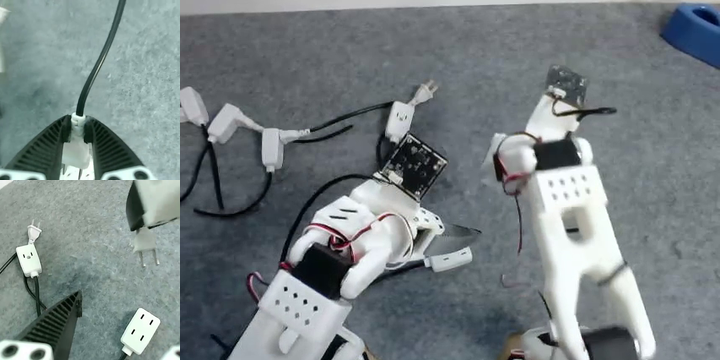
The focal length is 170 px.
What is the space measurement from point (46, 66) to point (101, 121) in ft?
0.343

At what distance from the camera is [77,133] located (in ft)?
0.400

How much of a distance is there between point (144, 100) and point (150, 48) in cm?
6.2

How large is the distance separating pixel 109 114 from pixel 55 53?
4.21 inches

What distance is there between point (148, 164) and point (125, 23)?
0.173m

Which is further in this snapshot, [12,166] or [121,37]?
[121,37]

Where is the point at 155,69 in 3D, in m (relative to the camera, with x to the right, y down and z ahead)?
(0.076, -0.024, 0.199)

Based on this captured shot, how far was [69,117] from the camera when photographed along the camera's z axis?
12.6 centimetres

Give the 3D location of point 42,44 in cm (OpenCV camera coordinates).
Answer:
(-6.5, -6.2, 22.9)

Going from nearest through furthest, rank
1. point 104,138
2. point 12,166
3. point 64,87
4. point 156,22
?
point 12,166 → point 104,138 → point 156,22 → point 64,87

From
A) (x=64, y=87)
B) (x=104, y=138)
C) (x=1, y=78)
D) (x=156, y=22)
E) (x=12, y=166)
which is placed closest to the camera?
(x=12, y=166)

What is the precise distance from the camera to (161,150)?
0.203 meters

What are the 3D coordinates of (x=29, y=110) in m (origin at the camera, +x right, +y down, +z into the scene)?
(-0.086, 0.029, 0.242)

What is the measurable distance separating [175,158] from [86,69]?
152 mm

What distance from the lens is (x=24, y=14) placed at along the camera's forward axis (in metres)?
0.232

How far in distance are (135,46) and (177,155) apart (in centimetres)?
13.8

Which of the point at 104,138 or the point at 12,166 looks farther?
the point at 104,138

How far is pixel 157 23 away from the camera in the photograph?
0.195 meters

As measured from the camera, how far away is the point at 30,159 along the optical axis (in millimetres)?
83

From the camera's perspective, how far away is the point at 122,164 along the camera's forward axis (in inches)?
3.22

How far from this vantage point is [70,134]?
123 millimetres

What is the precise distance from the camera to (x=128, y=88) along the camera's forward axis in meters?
0.208

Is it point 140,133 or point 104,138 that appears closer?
point 104,138
